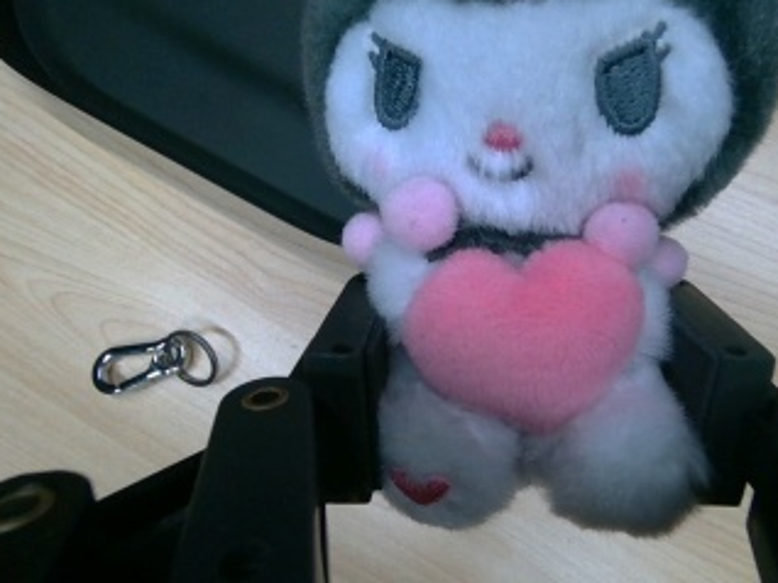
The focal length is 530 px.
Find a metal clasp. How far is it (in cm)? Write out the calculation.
Pixel: (172, 349)
Opposite edges: (95, 366), (214, 356)
Apparent size = sqrt((214 - 95)^2 + (366 - 356)^2) = 119 px
True size: about 5.8 cm
Distance = focal length * true size / apparent size = 530 * 5.8 / 119 = 25.8 cm
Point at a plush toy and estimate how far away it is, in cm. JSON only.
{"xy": [539, 123], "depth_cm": 7.2}
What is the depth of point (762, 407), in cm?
7.5
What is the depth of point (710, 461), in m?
0.078
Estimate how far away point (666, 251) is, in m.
0.088
